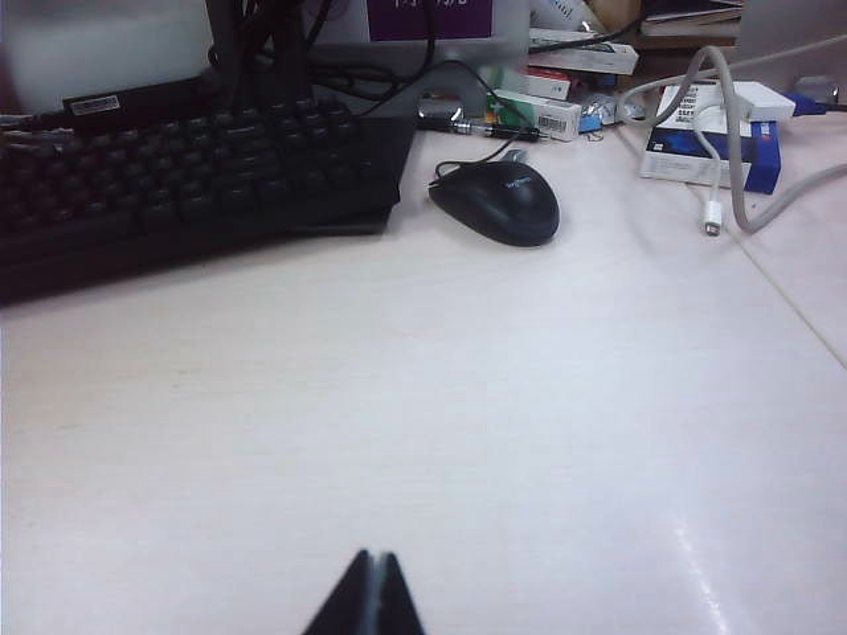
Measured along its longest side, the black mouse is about 3 inches.
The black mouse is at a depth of 16 inches.
